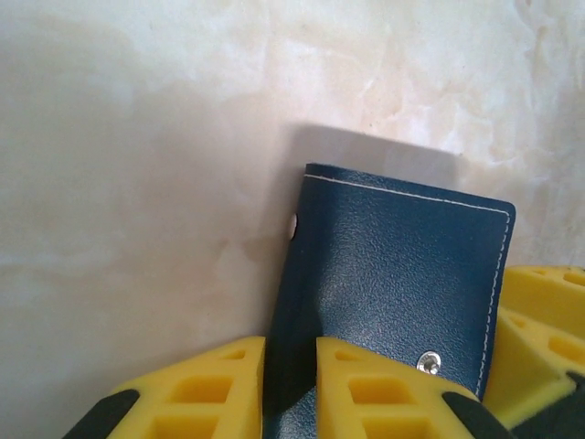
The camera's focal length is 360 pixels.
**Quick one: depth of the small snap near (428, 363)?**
10.7 cm

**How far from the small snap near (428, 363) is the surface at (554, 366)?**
3.4 cm

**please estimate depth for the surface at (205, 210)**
7.9 cm

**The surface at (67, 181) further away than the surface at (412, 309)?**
no

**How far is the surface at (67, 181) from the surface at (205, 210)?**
2.7 cm

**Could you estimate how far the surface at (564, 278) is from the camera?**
15.1 cm

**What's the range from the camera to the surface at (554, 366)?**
10.1 cm

